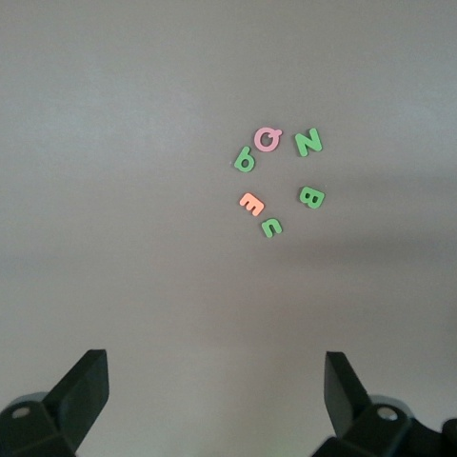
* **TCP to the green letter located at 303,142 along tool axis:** 35.1 cm
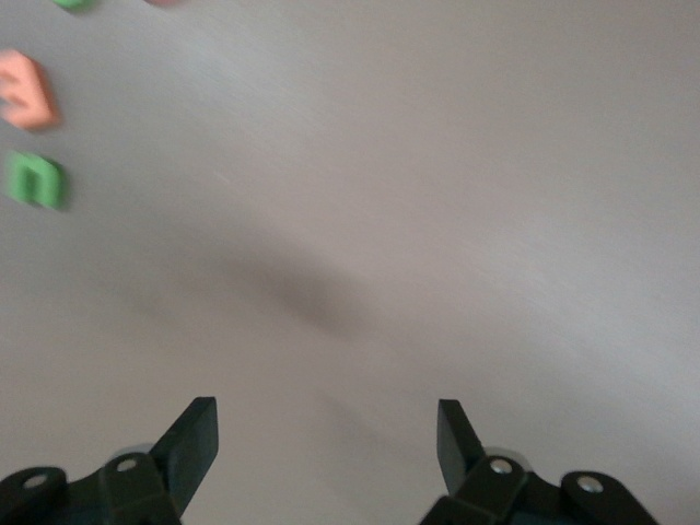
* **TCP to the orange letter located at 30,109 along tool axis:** 5.7 cm
